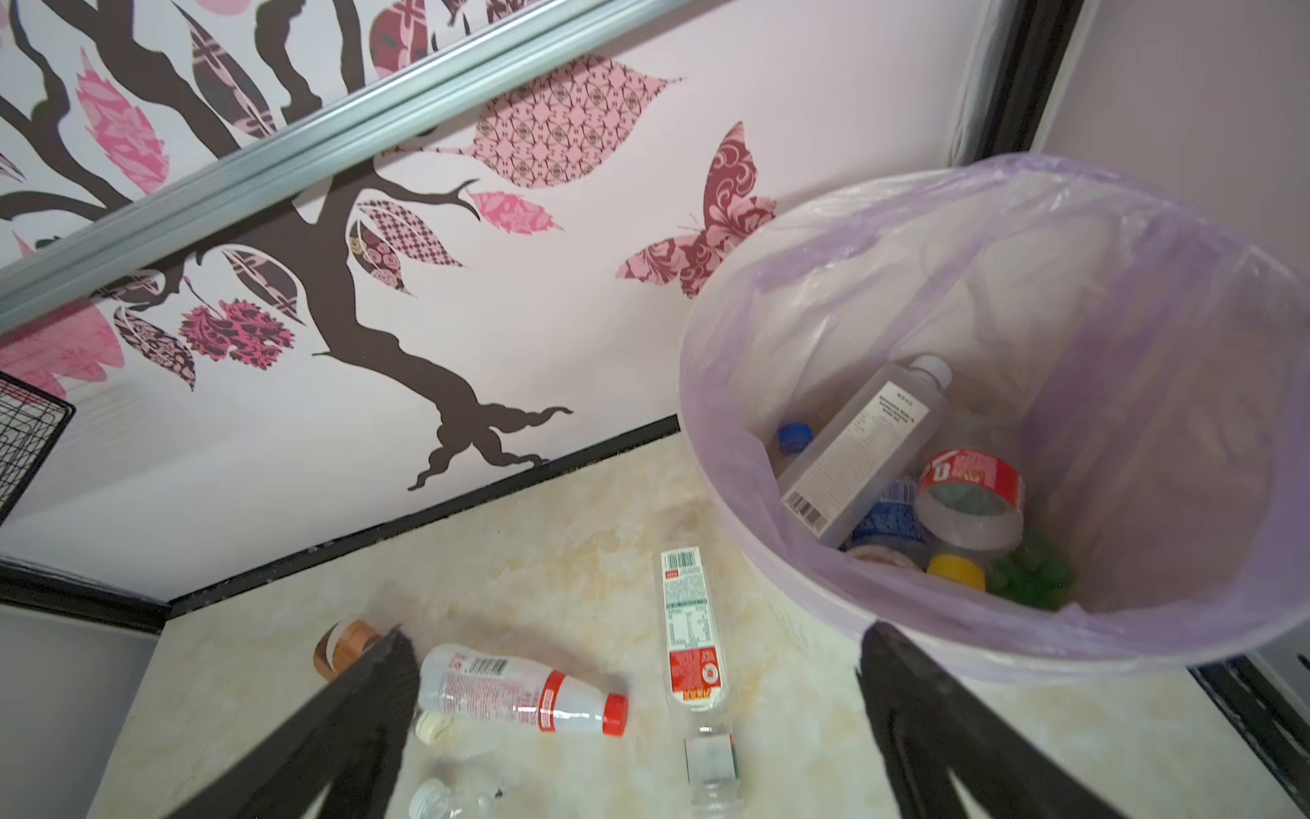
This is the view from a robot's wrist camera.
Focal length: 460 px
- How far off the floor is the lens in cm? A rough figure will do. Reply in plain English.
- The lens's height over the floor is 49 cm.
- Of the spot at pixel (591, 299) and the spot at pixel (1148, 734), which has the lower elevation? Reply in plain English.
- Of the spot at pixel (591, 299) and the spot at pixel (1148, 734), the spot at pixel (1148, 734) is lower.
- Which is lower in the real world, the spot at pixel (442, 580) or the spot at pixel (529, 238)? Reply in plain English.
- The one that's lower is the spot at pixel (442, 580).
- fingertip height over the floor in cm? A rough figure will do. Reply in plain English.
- To bring its tips level with the floor, the hand must descend 39 cm.
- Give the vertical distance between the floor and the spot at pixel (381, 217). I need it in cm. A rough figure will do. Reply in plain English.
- Measured up from the floor, the spot at pixel (381, 217) is at 34 cm.
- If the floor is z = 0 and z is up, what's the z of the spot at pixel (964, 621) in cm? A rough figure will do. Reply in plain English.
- The spot at pixel (964, 621) is 30 cm above the floor.
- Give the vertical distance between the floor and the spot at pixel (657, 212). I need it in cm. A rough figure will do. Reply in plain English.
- Relative to the floor, the height of the spot at pixel (657, 212) is 24 cm.
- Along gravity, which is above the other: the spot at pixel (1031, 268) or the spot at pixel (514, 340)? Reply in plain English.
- Of the spot at pixel (1031, 268) and the spot at pixel (514, 340), the spot at pixel (1031, 268) is higher.
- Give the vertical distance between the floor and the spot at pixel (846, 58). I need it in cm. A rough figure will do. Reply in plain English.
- Measured up from the floor, the spot at pixel (846, 58) is at 30 cm.
